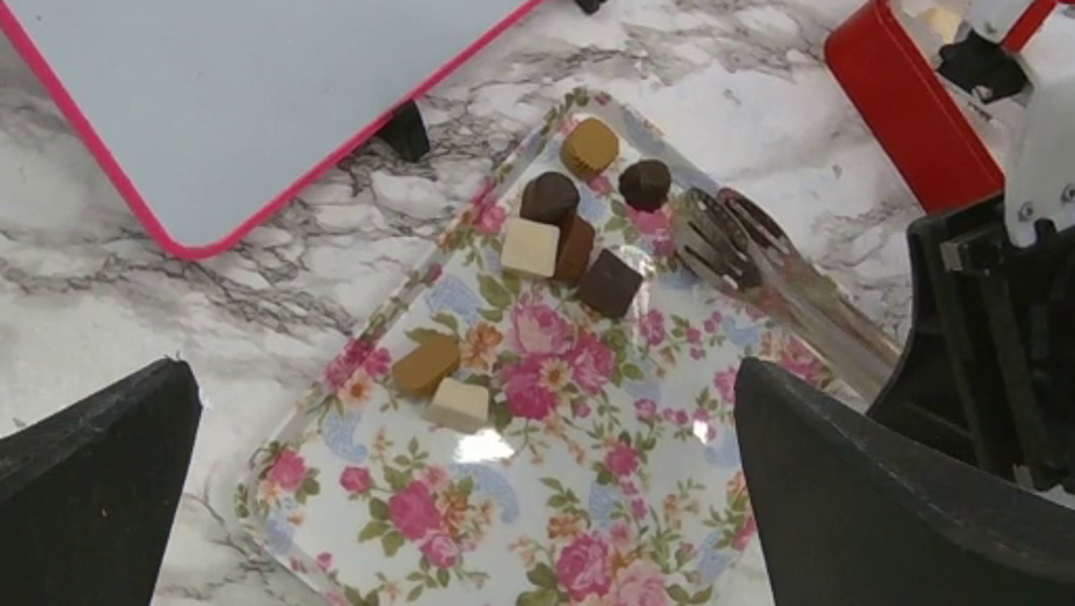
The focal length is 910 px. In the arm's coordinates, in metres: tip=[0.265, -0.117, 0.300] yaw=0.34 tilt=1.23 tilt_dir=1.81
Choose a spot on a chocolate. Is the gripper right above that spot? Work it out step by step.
Chocolate: at (644, 185)
Going straight down, the gripper lands at: (307, 514)
Gap right in the image ≈ 0.164 m
Gap up in the image ≈ 0.174 m
Image right, in the arm's axes = (cos(yaw), sin(yaw)) = (cos(0.34), sin(0.34)) = (0.943, 0.333)
Image up, in the arm's axes = (-sin(yaw), cos(yaw)) = (-0.333, 0.943)
Move = gap right × image right + gap up × image up = 0.164 × (0.943, 0.333) + 0.174 × (-0.333, 0.943) = (0.097, 0.219) m
Target = tip + move = (0.265, -0.117) + (0.097, 0.219) = (0.362, 0.102) m
Distance to move = √(0.097² + 0.219²) = 0.240 m
Lined up (within 0.02 m)? 0.240 ≥ 0.02, so no
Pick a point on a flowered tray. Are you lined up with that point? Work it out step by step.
Flowered tray: at (520, 548)
Going straight down, the gripper lands at: (307, 514)
Gap right in the image ≈ 0.100 m
Gap up in the image ≈ -0.013 m
Image right, in the arm's axes = (cos(yaw), sin(yaw)) = (cos(0.34), sin(0.34)) = (0.943, 0.333)
Image up, in the arm's axes = (-sin(yaw), cos(yaw)) = (-0.333, 0.943)
Move = gap right × image right + gap up × image up = 0.100 × (0.943, 0.333) + (-0.013) × (-0.333, 0.943) = (0.099, 0.021) m
Target = tip + move = (0.265, -0.117) + (0.099, 0.021) = (0.364, -0.096) m
Distance to move = √(0.099² + 0.021²) = 0.101 m
Lined up (within 0.02 m)? 0.101 ≥ 0.02, so no
